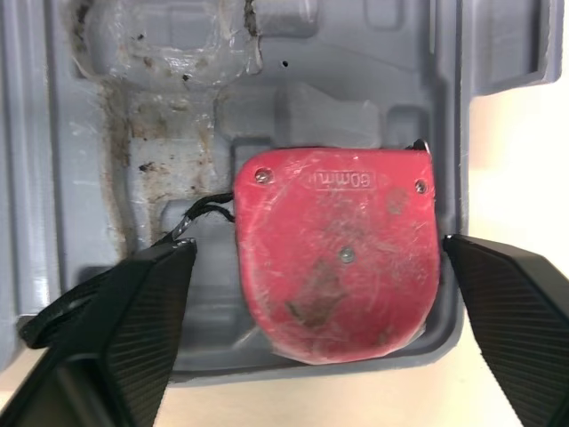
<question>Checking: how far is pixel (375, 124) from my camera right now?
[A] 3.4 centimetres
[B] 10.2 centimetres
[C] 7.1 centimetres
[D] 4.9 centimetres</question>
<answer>[B] 10.2 centimetres</answer>
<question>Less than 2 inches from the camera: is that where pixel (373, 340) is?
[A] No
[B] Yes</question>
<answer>[A] No</answer>
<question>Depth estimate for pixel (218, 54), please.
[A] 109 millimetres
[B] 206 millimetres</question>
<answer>[A] 109 millimetres</answer>
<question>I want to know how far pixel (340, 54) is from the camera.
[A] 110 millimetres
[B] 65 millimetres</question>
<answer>[A] 110 millimetres</answer>
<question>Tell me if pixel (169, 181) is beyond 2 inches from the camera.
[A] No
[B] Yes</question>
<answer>[B] Yes</answer>
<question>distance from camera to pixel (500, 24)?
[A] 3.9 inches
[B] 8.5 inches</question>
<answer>[A] 3.9 inches</answer>
